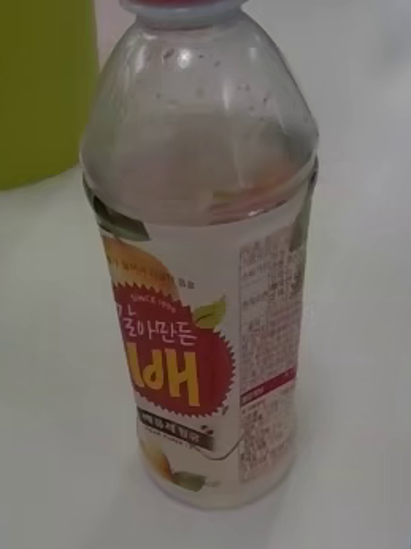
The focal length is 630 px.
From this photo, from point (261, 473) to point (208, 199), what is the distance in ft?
0.428

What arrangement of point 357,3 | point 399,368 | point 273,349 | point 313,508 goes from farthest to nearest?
point 357,3, point 399,368, point 313,508, point 273,349

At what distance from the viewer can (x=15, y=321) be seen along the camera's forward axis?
34.7 cm

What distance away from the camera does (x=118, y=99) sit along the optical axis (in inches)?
6.31

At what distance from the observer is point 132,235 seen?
17.0 cm

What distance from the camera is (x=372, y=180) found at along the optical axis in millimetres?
439

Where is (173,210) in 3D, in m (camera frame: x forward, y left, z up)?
(0.162, 0.008, 0.016)

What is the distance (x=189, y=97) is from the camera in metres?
0.155

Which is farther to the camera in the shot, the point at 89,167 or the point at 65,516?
the point at 65,516

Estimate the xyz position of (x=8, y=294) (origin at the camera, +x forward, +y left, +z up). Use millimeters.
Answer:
(366, 116, -12)

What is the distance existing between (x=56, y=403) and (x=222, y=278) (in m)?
0.159

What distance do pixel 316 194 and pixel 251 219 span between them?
0.273m

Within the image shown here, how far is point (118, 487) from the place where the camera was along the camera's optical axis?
26.0 cm

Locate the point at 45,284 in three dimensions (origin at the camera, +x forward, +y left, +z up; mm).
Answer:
(371, 96, -7)

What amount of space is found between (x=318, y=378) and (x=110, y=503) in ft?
0.383

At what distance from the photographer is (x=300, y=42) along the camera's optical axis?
640 millimetres

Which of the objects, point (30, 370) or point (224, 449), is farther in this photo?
point (30, 370)

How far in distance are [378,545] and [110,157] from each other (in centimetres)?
17.8

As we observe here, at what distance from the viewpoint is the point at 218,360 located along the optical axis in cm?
19.4

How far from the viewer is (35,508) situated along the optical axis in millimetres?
253

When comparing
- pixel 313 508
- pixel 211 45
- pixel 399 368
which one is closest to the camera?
pixel 211 45

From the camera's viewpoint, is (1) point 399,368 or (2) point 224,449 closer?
(2) point 224,449

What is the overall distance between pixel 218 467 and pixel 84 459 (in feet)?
0.240
